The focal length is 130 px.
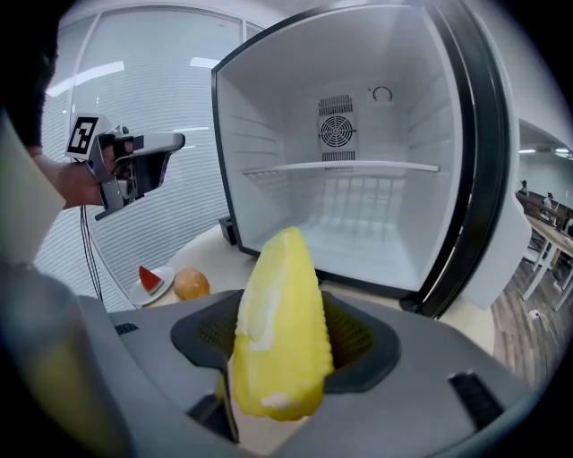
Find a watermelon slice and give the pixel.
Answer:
(151, 283)

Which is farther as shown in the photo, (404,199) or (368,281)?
(404,199)

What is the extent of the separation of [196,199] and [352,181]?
802 mm

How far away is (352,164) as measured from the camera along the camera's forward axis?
0.577 ft

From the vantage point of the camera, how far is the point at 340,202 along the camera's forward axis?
37.4 cm

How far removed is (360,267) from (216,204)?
0.847 metres

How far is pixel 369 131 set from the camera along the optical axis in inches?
10.21

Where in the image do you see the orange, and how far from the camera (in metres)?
[191,284], 0.211 metres

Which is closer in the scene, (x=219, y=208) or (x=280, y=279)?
(x=280, y=279)

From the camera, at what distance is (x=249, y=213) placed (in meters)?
0.329

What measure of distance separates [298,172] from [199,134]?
68.2cm

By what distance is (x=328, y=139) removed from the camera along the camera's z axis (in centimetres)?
31.1

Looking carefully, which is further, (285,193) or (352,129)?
(285,193)

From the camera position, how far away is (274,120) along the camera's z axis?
13.35 inches

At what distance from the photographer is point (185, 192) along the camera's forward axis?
2.148 feet

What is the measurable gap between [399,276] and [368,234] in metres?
0.145

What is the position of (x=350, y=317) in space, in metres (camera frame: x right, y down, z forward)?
(0.039, 0.056, 0.069)

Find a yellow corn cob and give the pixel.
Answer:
(277, 331)

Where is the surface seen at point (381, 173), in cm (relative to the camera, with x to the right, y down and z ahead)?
(24.2, -13.2, 28.9)

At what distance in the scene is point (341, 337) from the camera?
0.249 ft
